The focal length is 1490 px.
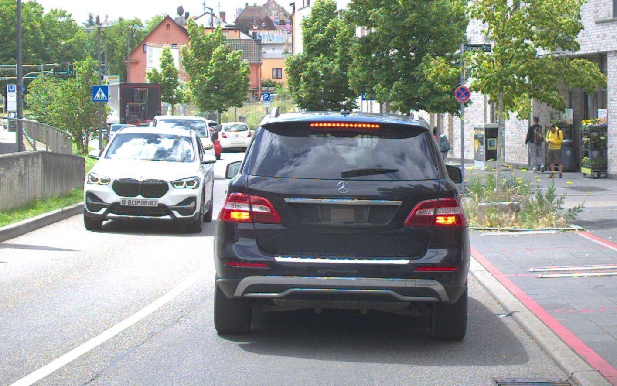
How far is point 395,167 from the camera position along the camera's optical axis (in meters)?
10.7

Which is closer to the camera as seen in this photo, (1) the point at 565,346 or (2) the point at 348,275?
(2) the point at 348,275

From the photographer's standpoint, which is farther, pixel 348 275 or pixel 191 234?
pixel 191 234

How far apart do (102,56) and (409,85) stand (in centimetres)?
2547

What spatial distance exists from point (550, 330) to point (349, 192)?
2.60m

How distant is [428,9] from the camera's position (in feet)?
126

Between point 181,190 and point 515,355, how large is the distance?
1244 centimetres

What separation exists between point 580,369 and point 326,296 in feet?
5.82

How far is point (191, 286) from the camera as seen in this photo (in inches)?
599

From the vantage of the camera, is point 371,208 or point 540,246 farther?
point 540,246

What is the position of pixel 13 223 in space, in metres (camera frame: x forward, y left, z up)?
(22.56, 4.45, -0.46)

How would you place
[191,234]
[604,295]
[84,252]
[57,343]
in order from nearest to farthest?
1. [57,343]
2. [604,295]
3. [84,252]
4. [191,234]

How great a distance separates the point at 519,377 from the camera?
992 cm

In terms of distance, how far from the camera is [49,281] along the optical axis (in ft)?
50.3

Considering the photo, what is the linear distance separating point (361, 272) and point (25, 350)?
8.20 feet

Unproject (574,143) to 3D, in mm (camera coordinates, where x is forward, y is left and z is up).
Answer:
(43898, -7832, 1434)

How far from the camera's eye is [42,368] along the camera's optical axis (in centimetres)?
988

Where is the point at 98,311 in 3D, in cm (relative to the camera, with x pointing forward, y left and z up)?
(1295, 182, -102)

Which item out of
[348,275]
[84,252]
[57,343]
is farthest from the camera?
[84,252]

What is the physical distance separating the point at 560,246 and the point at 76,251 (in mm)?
6336

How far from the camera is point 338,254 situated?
33.9 ft

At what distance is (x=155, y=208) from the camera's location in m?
22.9

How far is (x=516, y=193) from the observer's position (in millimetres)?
24812
